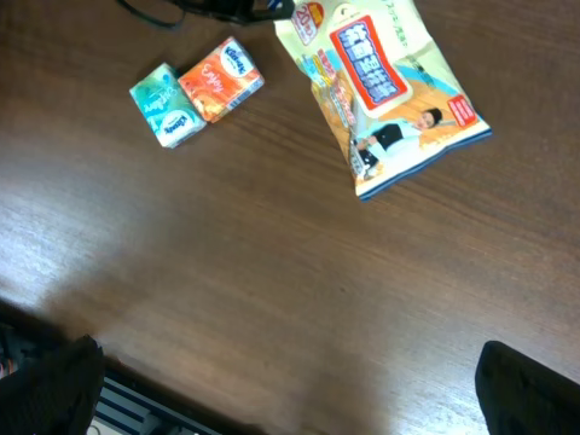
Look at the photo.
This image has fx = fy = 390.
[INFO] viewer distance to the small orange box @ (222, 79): 40.5 cm.
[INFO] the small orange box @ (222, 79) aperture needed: 7.4 cm.
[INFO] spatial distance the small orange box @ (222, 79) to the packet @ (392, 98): 17.2 cm.
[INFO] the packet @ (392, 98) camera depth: 37.3 cm.
